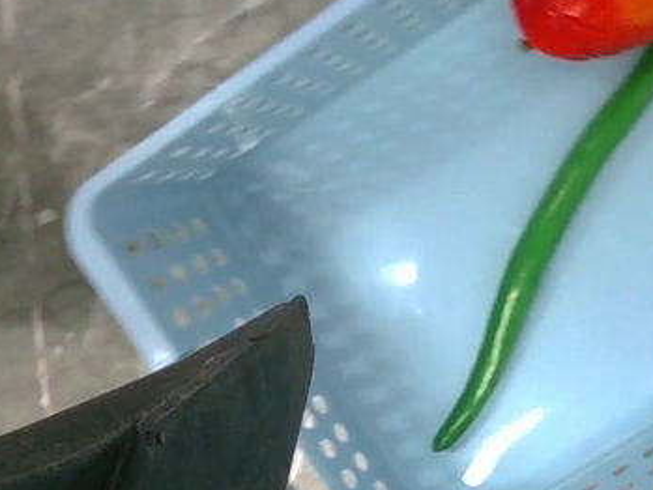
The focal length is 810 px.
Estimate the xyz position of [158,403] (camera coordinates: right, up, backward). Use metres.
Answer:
(-0.019, -0.019, -0.105)

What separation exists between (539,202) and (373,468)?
0.131m

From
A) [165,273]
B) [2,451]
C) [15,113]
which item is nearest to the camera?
[2,451]

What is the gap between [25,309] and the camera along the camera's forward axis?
407 millimetres

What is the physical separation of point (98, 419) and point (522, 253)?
24.9 cm

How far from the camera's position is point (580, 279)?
0.328 m

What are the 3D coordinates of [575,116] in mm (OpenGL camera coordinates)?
(101, 53, -321)

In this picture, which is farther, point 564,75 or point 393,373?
point 393,373

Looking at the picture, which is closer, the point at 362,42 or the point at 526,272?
the point at 362,42

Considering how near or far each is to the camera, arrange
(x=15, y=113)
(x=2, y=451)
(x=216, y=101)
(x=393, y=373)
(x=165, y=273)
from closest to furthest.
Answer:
(x=2, y=451)
(x=216, y=101)
(x=165, y=273)
(x=393, y=373)
(x=15, y=113)

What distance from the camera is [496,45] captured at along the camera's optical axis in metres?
0.326

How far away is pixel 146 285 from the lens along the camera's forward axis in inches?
11.85

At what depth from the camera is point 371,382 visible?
362mm

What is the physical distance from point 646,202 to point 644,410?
0.089 metres

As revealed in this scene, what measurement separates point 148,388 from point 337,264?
9.79 inches

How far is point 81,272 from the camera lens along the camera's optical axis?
397 mm

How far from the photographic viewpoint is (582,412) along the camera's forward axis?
13.21 inches

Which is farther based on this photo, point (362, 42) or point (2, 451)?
point (362, 42)

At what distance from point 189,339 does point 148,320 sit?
0.63 inches

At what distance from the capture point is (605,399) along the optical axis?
13.06 inches

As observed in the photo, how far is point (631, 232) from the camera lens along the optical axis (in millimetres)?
320

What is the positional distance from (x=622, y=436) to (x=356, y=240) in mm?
141

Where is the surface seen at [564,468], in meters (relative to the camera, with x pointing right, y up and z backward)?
(0.101, -0.097, -0.339)
